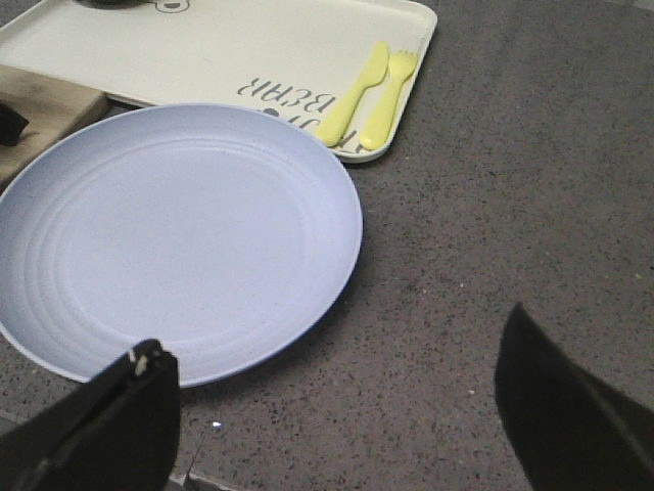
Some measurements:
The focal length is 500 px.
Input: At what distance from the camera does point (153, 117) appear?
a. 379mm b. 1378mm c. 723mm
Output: a. 379mm
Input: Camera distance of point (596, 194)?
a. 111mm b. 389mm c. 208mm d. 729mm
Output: b. 389mm
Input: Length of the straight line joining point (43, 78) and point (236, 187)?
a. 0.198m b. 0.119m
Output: a. 0.198m
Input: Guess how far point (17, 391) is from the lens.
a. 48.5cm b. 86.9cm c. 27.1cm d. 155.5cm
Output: c. 27.1cm
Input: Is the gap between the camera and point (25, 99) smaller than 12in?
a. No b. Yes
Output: a. No
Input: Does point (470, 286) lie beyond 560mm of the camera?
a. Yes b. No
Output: b. No
